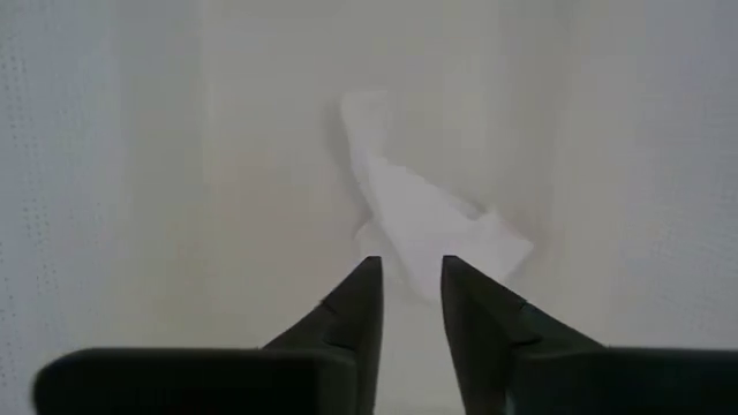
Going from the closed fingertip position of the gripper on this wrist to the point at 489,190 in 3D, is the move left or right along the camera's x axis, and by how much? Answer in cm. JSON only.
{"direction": "right", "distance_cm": 7.3}

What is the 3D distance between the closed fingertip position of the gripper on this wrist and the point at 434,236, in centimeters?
16.3

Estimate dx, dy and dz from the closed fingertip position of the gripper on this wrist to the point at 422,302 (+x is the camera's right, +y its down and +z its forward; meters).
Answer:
(0.027, 0.052, 0.172)

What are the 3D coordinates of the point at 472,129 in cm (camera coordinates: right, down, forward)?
(7.0, -5.5, 26.0)

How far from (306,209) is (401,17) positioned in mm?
146

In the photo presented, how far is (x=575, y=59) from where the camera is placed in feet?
0.828

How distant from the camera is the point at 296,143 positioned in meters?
0.263

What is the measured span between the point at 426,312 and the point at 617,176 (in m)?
0.170

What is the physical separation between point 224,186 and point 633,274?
1.022ft

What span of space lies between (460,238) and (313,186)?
11.2cm

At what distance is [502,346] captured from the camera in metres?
0.063

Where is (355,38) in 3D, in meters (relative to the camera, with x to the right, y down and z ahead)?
(-0.011, -0.114, 0.250)

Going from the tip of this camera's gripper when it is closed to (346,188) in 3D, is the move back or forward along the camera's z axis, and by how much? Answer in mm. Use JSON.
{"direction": "forward", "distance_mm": 159}

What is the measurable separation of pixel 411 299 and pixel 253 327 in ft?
0.407

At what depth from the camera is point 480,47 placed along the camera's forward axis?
25.1 cm

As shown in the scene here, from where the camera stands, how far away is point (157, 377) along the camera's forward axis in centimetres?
3.4

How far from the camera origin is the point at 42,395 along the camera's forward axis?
0.115 ft

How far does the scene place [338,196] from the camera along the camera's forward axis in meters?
0.269

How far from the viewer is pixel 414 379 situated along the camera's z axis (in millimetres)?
296

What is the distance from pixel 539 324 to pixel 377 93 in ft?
0.708

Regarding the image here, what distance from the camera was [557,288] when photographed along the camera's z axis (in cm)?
28.3

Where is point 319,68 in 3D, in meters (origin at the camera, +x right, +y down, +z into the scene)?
(-0.036, -0.096, 0.254)
